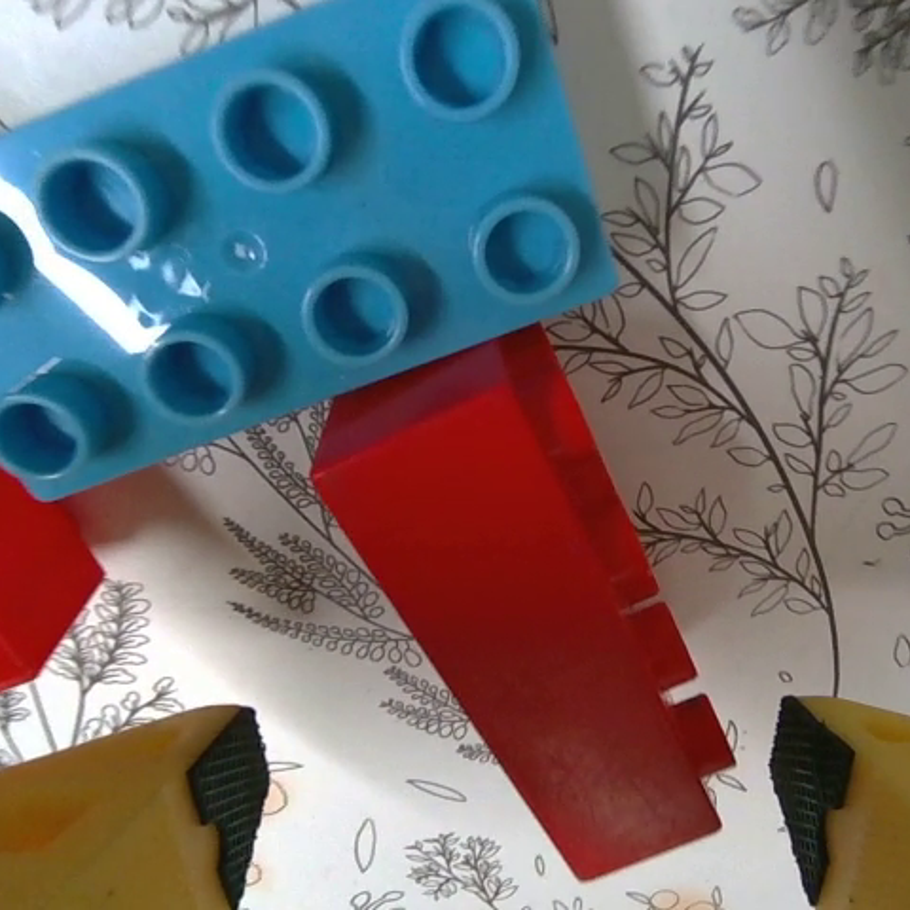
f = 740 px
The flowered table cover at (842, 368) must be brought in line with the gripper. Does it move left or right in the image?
Left.
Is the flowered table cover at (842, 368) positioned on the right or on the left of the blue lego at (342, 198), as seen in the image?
Right.
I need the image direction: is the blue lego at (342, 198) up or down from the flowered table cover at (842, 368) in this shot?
Up.
